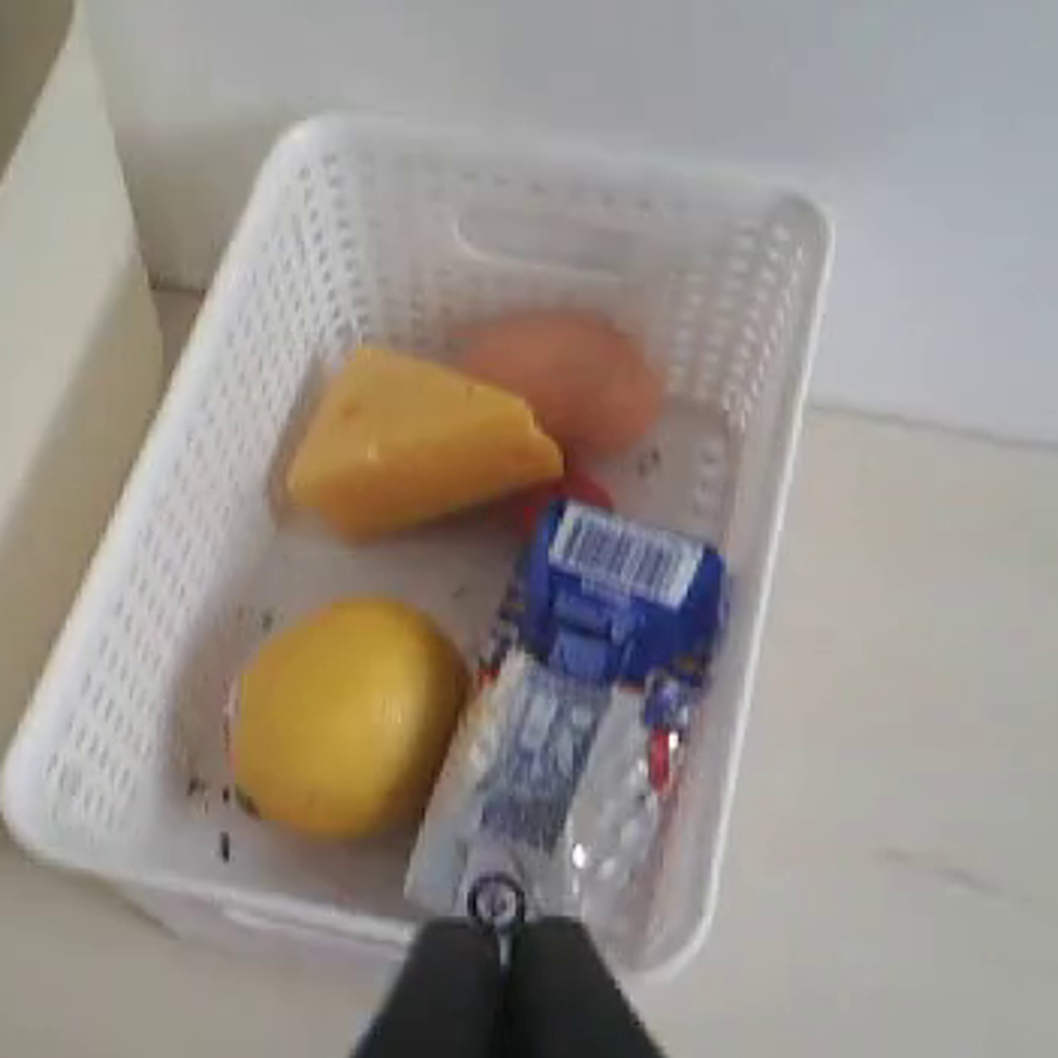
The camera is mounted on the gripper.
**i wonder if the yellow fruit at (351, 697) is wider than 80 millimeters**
No

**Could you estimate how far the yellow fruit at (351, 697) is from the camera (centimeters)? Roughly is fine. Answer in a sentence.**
From the lens, the yellow fruit at (351, 697) is about 35 centimeters away.

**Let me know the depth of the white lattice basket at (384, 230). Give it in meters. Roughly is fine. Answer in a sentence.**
The white lattice basket at (384, 230) has a depth from the camera of 0.42 meters.

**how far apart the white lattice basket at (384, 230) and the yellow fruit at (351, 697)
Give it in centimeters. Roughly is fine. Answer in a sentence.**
The estimated distance from the yellow fruit at (351, 697) to the white lattice basket at (384, 230) is 15 centimeters.

